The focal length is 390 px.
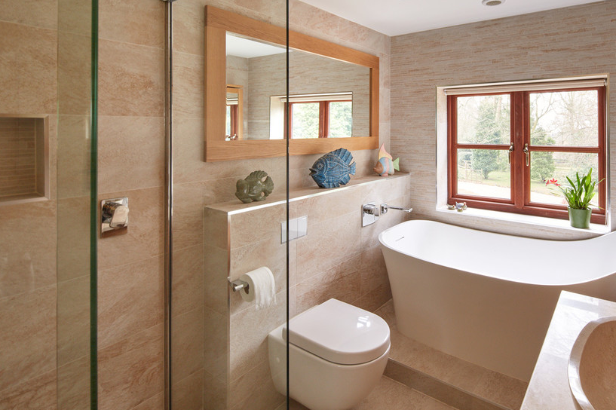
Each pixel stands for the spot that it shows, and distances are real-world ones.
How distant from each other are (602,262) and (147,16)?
10.4ft

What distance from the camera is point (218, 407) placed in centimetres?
158

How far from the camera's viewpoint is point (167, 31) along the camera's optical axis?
1.72 meters

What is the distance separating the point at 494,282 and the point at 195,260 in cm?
178

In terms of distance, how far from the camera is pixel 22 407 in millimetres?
759

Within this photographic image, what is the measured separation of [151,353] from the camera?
182cm

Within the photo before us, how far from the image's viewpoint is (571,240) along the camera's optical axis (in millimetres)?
2886

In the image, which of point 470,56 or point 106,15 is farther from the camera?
point 470,56

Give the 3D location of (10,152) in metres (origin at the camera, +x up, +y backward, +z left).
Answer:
(0.09, -0.74, 0.53)

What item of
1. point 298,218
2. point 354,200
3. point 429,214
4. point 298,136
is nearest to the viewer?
point 298,218

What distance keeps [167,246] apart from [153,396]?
0.71 meters

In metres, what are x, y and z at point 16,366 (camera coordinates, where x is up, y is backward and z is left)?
(-0.30, -0.75, 0.53)

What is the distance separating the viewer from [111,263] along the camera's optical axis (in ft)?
5.50

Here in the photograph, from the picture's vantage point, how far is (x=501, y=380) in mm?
2395

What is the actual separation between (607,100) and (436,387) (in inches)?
91.3

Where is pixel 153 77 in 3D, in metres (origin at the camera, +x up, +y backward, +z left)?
(0.55, -1.74, 0.66)

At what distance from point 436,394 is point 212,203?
1836 millimetres

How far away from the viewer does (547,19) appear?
2.85 meters

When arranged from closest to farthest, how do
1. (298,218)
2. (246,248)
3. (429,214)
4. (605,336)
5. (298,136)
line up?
(605,336)
(246,248)
(298,218)
(298,136)
(429,214)

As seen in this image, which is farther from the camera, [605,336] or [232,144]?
[232,144]

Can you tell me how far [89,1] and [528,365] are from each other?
9.08 feet

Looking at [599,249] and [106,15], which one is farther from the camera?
[599,249]

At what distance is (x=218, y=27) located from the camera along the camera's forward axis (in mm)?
1584
